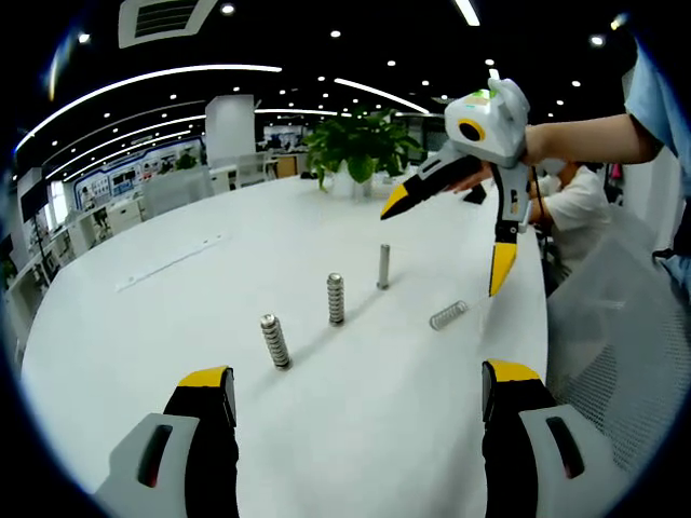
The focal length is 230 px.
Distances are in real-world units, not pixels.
what is distance between the point at (478, 283) and the point at (357, 128)
Answer: 52.1 centimeters.
i need the depth for the point at (493, 174)
Answer: 19.0 centimeters.
How far is the point at (202, 146) from where the picture was taken?
Answer: 446.6 centimeters.
